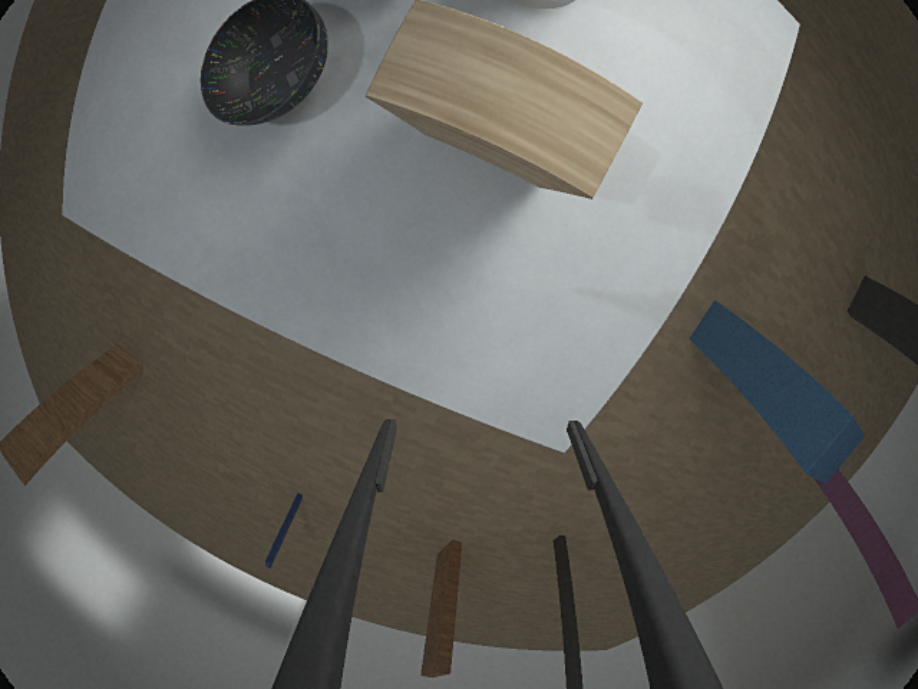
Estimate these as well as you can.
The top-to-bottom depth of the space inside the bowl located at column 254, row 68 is 4.7 cm.
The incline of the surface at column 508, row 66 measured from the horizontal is 0°.
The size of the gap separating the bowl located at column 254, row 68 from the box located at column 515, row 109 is 10.1 cm.
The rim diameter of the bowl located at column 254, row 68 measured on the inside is 12.5 cm.
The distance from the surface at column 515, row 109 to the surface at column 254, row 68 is 30.4 cm.
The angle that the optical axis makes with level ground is 62°.
